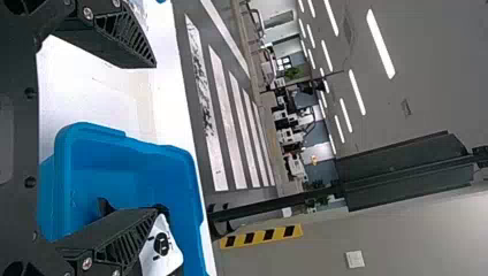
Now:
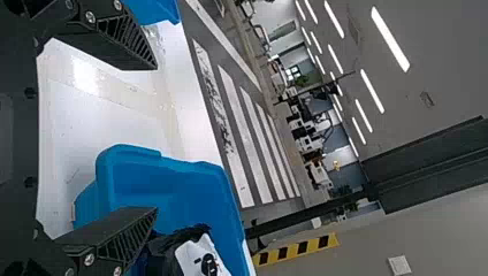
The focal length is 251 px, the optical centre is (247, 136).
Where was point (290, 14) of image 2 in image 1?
[289, 3]
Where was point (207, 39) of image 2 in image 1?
[201, 17]
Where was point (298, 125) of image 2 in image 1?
[282, 117]
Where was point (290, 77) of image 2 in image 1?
[281, 67]
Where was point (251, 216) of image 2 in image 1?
[223, 200]
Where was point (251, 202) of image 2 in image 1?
[225, 187]
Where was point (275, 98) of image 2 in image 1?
[263, 86]
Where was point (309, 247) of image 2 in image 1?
[274, 235]
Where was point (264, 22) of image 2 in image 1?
[261, 8]
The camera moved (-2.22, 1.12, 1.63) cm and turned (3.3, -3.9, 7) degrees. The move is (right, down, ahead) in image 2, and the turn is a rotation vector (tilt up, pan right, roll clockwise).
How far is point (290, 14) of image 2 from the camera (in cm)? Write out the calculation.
In image 1: (289, 3)
Lens distortion: small
Corrected for the turn = (289, 3) rotated by (-3.3, 3.9, -7) degrees = (290, 15)
Disparity in y = 15 − 14 = 1 px, too small to triangulate
Depth by eye ≈ 722.0 cm
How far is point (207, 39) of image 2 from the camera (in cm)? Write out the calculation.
In image 1: (201, 17)
Lens distortion: small
Corrected for the turn = (201, 17) rotated by (-3.3, 3.9, -7) degrees = (207, 41)
Disparity in y = 41 − 39 = 2 px, too small to triangulate
Depth by eye ≈ 399.9 cm
